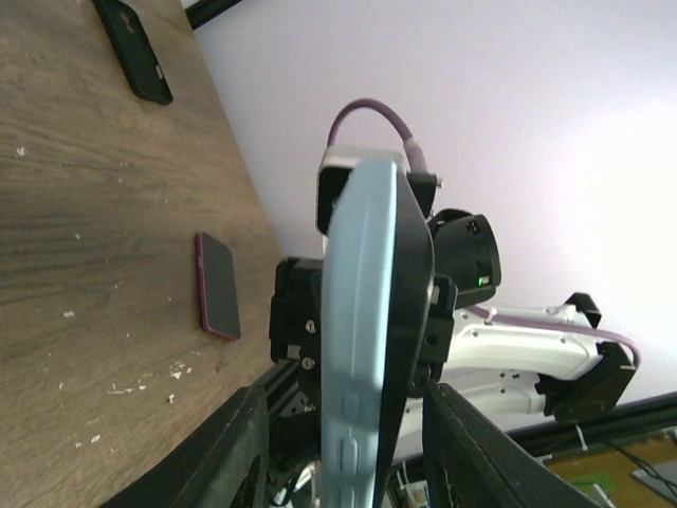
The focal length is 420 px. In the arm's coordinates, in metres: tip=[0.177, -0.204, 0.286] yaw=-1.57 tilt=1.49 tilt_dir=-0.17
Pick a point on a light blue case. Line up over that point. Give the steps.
Light blue case: at (358, 258)
Going straight down, the gripper lands: left of the picture
Error right in the picture ≈ -0.034 m (measured in the arm's xy plane; from this camera angle, the point appears right of the landing spot)
Error up in the picture ≈ 0.003 m
Picture right, in the arm's axes = (cos(yaw), sin(yaw)) = (cos(-1.57), sin(-1.57)) = (0.001, -1.000)
Picture up, in the arm's axes = (-sin(yaw), cos(yaw)) = (1.000, 0.001)
Move = error right * picture right + error up * picture up = -0.034 * (0.001, -1.000) + 0.003 * (1.000, 0.001) = (0.003, 0.034) m
Target = tip + move = (0.177, -0.204) + (0.003, 0.034) = (0.180, -0.170) m
Distance to move = sqrt(0.003^2 + 0.034^2) = 0.034 m
Lined up to begin with (within 0.02 m)? 0.034 >= 0.02, so no
